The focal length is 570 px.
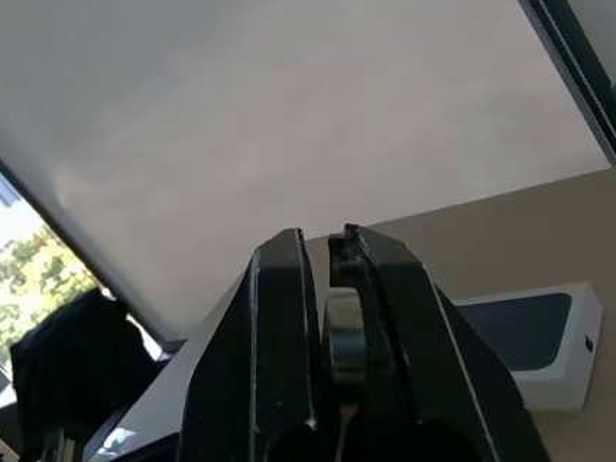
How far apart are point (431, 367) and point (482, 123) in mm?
796

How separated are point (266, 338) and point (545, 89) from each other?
0.767 m

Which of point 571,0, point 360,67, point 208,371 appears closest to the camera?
point 208,371

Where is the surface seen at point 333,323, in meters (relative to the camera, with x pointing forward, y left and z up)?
(0.071, -0.003, -0.011)

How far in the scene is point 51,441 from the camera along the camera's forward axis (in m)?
0.243

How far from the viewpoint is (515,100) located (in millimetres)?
768

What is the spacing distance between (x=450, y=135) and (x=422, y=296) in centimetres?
80.6

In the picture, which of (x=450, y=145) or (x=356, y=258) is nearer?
(x=356, y=258)

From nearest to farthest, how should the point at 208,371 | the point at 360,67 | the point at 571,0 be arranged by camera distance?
the point at 208,371 < the point at 571,0 < the point at 360,67

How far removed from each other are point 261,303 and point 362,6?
2.585 feet

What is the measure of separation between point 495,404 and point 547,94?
0.764 meters

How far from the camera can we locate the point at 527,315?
41.7 centimetres

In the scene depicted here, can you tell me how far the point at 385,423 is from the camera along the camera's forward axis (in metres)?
0.064

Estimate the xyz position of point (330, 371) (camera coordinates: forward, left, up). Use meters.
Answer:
(0.067, -0.002, -0.016)

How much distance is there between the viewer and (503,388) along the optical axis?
66mm

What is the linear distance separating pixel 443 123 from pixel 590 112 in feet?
0.655

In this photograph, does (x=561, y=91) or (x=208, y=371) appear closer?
(x=208, y=371)

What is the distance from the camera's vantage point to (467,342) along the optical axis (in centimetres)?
7.1

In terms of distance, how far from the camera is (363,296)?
7.9 centimetres

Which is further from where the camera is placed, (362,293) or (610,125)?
(610,125)

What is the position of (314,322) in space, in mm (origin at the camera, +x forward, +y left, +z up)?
(72, -1, -11)

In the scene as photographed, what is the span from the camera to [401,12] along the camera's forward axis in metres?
0.768

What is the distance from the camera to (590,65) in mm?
670
